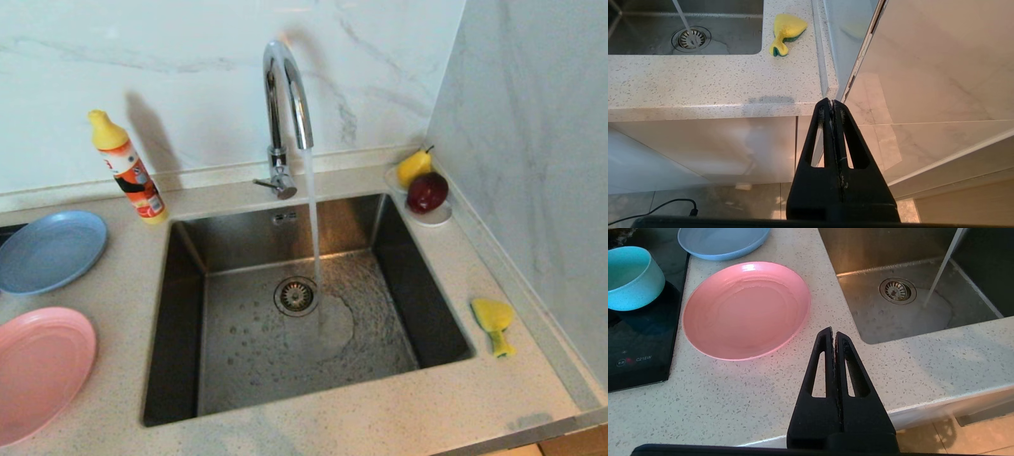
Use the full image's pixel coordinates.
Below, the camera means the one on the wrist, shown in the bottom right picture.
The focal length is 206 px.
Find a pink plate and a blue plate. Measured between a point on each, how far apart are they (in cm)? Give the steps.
Pink plate: at (746, 309), depth: about 36.9 cm
Blue plate: at (722, 241), depth: about 47.2 cm
Gap across the image: about 19.7 cm
Depth gap = 47.2 - 36.9 = 10.3 cm
Total distance = sqrt(gap across the image^2 + depth gap^2) = sqrt(19.7^2 + 10.3^2) = 22.2 cm
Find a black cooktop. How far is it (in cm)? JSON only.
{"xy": [636, 349], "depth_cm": 32.0}
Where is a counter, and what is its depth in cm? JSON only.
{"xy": [735, 399], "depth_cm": 27.6}
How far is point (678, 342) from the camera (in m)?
0.33
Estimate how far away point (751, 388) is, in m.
0.28
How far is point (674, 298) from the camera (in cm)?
38.1
